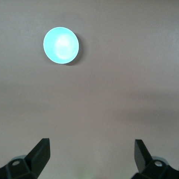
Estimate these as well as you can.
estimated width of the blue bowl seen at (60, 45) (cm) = 12.1
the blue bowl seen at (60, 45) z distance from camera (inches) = 20.6
